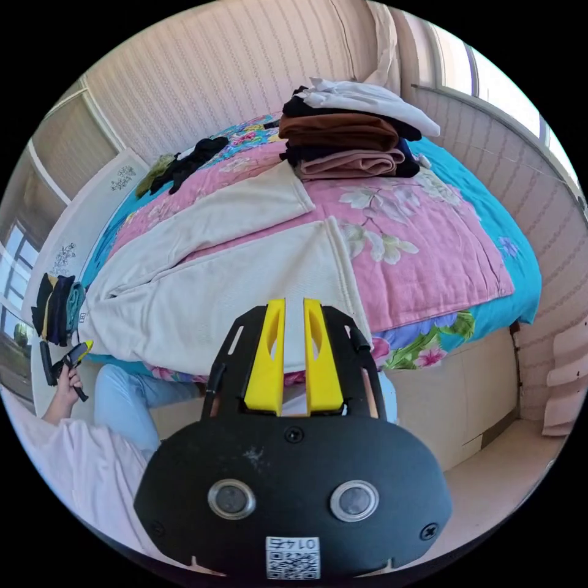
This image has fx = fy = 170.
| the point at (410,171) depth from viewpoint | 29.8 cm |
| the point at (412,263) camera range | 22.6 cm |
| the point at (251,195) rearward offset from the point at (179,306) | 8.3 cm |
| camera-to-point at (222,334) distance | 25.1 cm |
